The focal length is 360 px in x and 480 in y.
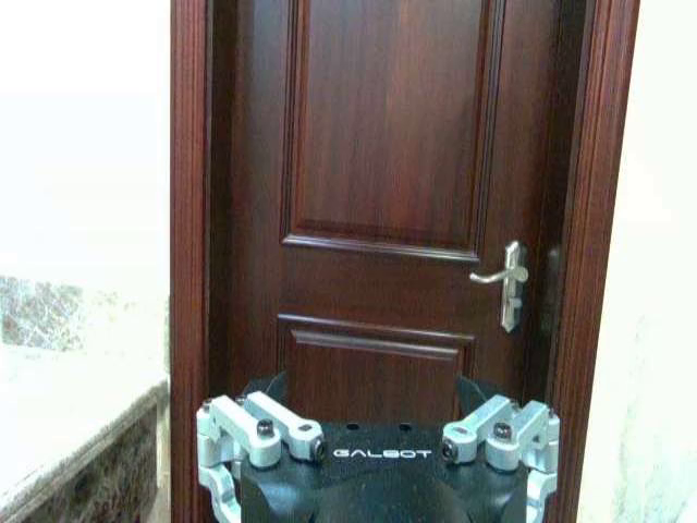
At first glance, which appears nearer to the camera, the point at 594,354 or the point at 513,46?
the point at 594,354

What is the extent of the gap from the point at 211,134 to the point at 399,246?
39.5cm

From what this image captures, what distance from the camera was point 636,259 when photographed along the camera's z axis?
615 mm

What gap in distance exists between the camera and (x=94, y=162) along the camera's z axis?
0.677 meters

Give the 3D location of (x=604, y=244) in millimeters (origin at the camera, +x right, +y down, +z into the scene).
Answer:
(433, -27, 600)

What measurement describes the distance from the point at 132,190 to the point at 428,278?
59.2 cm

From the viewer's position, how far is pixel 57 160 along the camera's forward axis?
0.680 metres

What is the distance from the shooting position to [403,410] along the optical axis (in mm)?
756

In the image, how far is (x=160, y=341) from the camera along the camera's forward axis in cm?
67.7

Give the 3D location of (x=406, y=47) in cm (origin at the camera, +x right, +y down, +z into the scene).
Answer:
(11.2, -32.8, 71.1)

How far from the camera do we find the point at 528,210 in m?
0.710

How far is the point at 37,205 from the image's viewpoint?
27.06 inches

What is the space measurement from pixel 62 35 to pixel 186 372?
0.521 metres

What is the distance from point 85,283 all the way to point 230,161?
0.325m

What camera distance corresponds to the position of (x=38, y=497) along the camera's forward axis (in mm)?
417

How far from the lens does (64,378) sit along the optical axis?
0.617m

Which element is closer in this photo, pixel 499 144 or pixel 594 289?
pixel 594 289

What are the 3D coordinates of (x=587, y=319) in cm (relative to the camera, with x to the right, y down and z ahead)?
(41.1, 7.0, 61.2)

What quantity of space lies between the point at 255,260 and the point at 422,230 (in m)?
0.352

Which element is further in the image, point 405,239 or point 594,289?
point 405,239

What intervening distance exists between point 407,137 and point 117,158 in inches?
22.14
